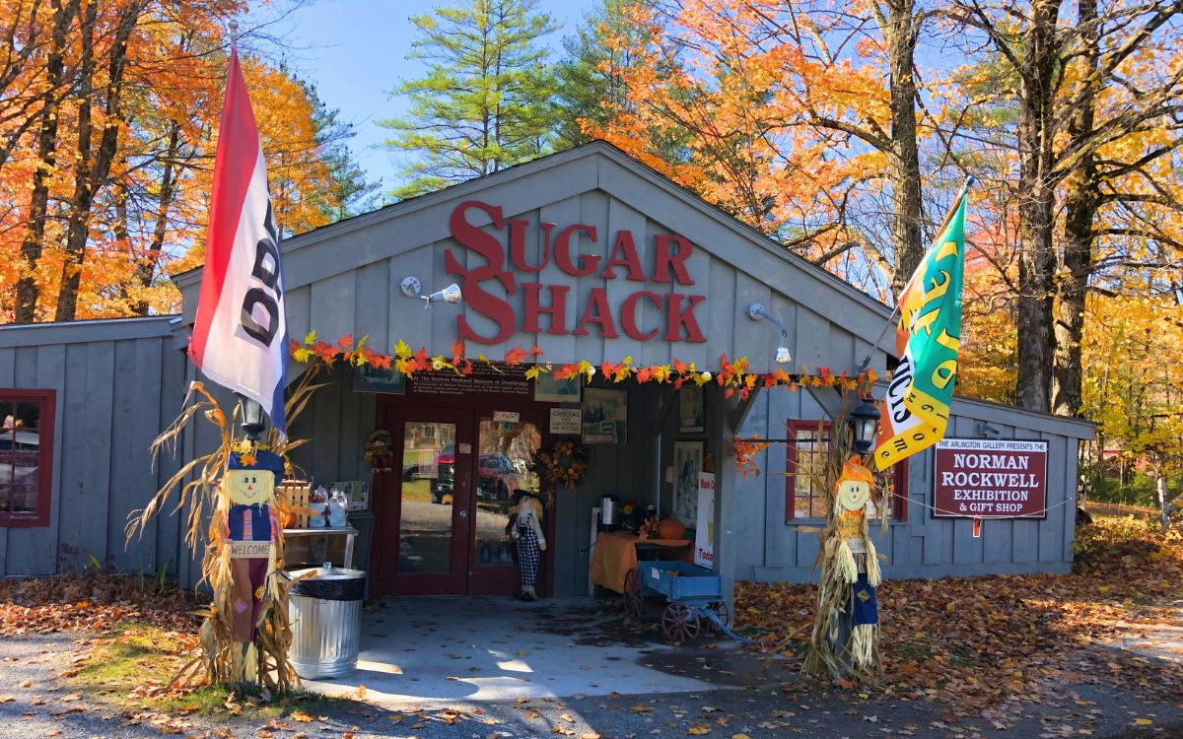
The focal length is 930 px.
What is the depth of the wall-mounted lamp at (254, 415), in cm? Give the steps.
Edges: (251, 399), (251, 441)
Actual span ≈ 28.0 cm
Apparent span = 441 − 399 = 42 px
Distance = focal length × actual span / apparent span = 930 × 28.0 / 42 = 620.0 cm
